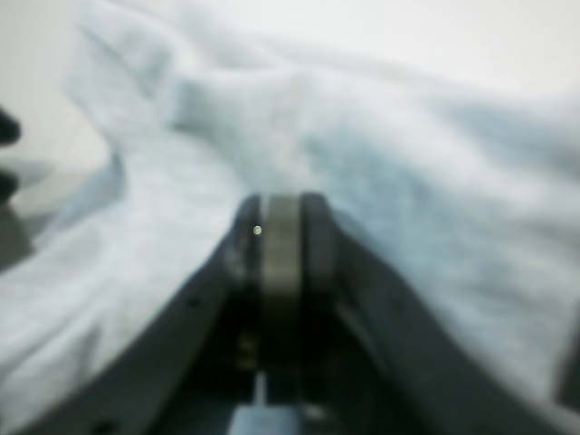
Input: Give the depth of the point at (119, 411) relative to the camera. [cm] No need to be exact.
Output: 6cm.
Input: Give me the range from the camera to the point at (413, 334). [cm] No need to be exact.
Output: 8cm.
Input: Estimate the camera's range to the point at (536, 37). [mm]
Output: 150mm.
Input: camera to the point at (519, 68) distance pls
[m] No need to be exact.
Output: 0.15m.
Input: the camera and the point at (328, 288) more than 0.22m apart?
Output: No.
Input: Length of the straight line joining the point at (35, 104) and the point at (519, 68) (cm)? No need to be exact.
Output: 26cm.
